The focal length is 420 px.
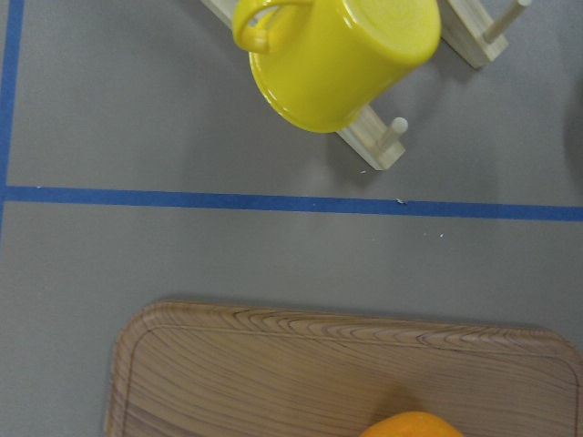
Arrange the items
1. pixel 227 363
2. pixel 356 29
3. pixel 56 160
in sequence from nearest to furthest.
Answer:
pixel 356 29 → pixel 227 363 → pixel 56 160

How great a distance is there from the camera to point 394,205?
285 mm

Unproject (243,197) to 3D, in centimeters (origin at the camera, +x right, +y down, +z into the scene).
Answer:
(-3.2, -1.5, 28.1)

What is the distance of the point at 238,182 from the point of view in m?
0.282

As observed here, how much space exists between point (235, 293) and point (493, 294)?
17.2cm

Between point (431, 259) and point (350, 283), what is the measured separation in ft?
0.187

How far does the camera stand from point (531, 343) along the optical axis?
0.268 m

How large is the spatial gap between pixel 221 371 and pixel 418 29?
0.215 metres

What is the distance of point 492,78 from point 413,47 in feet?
0.471

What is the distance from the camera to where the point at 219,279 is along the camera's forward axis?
277mm

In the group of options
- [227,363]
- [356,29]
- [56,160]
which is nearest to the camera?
[356,29]

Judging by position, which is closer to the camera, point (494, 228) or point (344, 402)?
point (344, 402)

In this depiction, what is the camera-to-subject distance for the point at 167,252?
0.277 meters

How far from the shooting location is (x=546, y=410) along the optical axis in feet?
0.866

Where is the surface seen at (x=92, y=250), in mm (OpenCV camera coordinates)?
(-130, 20, 275)

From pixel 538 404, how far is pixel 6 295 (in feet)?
1.133

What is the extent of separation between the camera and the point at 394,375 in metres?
0.262

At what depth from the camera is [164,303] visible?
26.7cm

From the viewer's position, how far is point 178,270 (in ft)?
0.906

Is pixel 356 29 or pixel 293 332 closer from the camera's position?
pixel 356 29

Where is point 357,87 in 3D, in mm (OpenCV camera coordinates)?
(31, -61, 195)

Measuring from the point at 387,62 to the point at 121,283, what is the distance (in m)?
0.208
